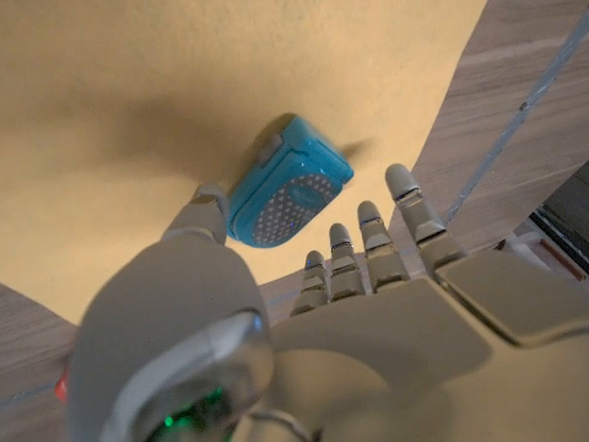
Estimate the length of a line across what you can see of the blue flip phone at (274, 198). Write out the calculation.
True span ≈ 8.0 cm
Endpoints: (238, 240), (326, 141)
Apparent span = √((326 - 238)² + (240 - 141)²) = 132 px
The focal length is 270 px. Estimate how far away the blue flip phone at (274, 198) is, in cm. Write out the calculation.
Distance = focal length · true span / apparent span = 270 · 8.0 / 132 = 16.4 cm
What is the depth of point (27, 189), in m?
0.134
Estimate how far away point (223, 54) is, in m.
0.122
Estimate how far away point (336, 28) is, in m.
0.131
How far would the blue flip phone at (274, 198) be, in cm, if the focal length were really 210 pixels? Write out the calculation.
Distance = focal length · true span / apparent span = 210 · 8.0 / 132 = 12.7 cm
